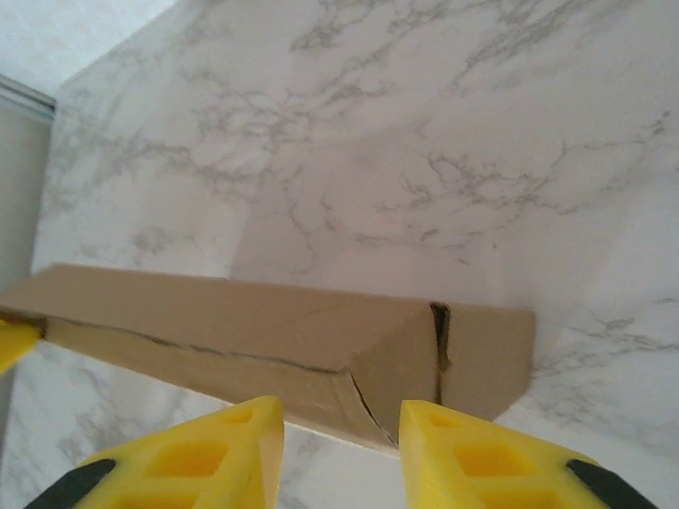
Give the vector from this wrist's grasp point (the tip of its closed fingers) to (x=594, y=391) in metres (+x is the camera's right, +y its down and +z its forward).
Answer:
(0.146, 0.041, 0.144)

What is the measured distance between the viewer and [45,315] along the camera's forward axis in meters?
0.238

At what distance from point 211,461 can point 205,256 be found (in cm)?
39.6

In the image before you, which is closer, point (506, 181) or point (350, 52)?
point (506, 181)

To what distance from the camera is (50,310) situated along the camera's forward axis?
0.237m

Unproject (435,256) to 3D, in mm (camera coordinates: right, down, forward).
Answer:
(70, -1, 305)

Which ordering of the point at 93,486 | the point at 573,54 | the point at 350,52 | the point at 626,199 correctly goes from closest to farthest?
the point at 93,486
the point at 626,199
the point at 573,54
the point at 350,52

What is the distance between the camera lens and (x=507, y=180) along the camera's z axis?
286 millimetres

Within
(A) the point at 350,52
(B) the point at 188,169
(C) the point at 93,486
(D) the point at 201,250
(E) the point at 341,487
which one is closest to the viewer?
(C) the point at 93,486

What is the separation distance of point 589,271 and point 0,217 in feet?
2.884

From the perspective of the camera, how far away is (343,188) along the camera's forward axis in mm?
362

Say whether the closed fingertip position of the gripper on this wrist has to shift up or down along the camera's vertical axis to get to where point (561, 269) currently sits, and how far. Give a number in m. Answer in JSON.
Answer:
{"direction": "up", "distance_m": 0.029}

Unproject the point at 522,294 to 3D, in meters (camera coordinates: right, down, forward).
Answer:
(0.118, 0.023, 0.268)

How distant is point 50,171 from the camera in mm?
712

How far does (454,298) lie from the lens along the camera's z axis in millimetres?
291

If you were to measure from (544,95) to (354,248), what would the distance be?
6.89 inches

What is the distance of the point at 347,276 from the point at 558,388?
0.169 meters

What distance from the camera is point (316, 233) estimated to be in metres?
0.369

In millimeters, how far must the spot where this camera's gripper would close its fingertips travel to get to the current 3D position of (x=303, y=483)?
279

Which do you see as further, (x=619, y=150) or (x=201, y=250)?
(x=201, y=250)

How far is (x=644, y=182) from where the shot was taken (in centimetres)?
24.2

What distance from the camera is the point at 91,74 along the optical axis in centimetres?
69.0

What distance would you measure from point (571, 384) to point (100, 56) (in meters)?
0.796

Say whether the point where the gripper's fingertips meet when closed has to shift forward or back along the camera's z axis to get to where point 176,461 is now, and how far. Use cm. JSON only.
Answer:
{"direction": "back", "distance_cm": 2.3}

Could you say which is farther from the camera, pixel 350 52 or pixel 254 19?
pixel 254 19

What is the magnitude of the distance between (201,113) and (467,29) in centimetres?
31.8

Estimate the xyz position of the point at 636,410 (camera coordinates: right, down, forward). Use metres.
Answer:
(0.162, 0.084, 0.226)
